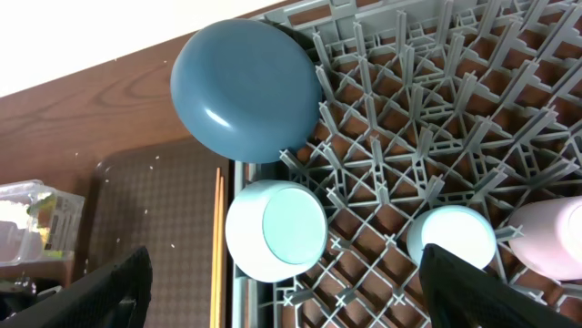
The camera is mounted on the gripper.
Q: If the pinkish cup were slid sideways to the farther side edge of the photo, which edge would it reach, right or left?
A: Left.
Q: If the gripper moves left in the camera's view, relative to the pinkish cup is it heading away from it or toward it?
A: Away from it.
